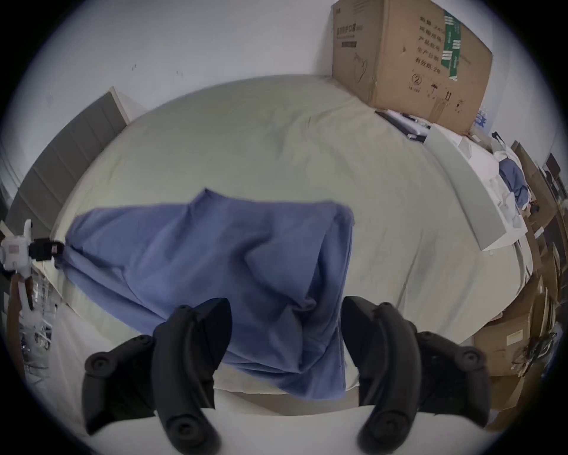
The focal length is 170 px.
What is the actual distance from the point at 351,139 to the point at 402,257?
227mm

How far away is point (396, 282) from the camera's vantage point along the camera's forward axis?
14.2cm

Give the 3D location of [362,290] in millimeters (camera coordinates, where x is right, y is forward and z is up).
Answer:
(75, 143, -60)

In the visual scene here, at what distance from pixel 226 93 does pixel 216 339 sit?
2.555 ft

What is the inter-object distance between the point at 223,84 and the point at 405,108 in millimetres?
894

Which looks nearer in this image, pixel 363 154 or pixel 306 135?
pixel 363 154

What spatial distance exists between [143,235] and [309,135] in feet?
1.016

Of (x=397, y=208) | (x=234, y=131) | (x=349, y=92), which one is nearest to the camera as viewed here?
(x=397, y=208)

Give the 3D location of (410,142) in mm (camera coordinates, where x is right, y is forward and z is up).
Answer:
(284, 276, 192)

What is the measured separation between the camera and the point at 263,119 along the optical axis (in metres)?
0.327

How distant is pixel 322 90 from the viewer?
0.469m

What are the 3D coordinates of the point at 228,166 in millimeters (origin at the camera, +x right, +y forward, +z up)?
(-86, 242, 96)

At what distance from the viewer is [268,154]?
25.0 centimetres

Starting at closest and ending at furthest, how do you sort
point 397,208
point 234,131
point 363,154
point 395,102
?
point 397,208 → point 363,154 → point 234,131 → point 395,102

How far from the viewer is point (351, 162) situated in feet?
0.769

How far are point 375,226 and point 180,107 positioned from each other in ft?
2.803

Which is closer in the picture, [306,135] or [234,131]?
[306,135]

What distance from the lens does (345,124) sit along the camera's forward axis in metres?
0.303

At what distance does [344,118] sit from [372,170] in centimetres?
19.5

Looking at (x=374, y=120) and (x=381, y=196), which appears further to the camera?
(x=374, y=120)

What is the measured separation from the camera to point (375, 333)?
6.2 cm

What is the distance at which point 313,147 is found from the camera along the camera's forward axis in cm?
25.5

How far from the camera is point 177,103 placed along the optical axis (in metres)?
0.603
